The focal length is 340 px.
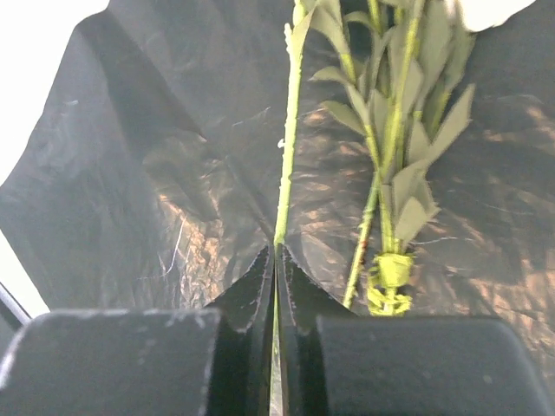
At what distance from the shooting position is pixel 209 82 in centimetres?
22.6

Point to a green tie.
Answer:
[390,279]

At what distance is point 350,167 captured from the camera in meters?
0.201

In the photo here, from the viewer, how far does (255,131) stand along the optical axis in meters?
0.221

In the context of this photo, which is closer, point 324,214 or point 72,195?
point 324,214

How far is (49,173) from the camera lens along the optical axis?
305mm

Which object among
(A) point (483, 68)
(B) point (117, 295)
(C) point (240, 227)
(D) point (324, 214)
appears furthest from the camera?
(B) point (117, 295)

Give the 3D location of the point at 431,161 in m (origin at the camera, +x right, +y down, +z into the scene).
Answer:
(0.079, -0.026, 0.174)

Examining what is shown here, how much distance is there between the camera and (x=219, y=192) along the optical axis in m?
0.240

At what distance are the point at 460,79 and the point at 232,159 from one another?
0.466 feet

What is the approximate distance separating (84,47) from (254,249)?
20.4cm

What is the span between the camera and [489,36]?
0.166 m

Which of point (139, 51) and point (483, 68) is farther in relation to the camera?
point (139, 51)

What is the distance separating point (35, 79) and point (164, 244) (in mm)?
189

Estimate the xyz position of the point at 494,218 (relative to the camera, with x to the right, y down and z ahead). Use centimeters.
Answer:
(11.5, 0.3, 17.8)

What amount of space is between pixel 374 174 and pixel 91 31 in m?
0.236

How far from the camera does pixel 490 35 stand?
0.166 m

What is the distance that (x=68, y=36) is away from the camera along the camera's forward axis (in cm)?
27.0
